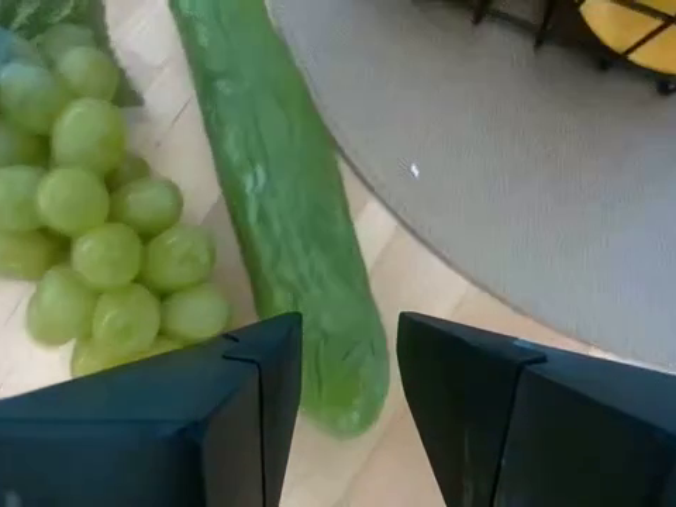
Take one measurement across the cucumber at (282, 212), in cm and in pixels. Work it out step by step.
Physical size ≈ 3.4 cm
Edge pixels: (234, 226), (344, 195)
Size in pixels = √((344 − 234)² + (226 − 195)²) = 114 px
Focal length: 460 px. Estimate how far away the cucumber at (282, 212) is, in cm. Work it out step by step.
Depth = focal length × physical size / size in pixels = 460 × 3.4 / 114 = 13.7 cm
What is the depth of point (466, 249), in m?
0.166
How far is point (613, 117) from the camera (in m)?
0.175
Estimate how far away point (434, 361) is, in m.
0.084
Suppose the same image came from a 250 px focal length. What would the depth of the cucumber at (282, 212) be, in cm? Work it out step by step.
Depth = focal length × physical size / size in pixels = 250 × 3.4 / 114 = 7.5 cm
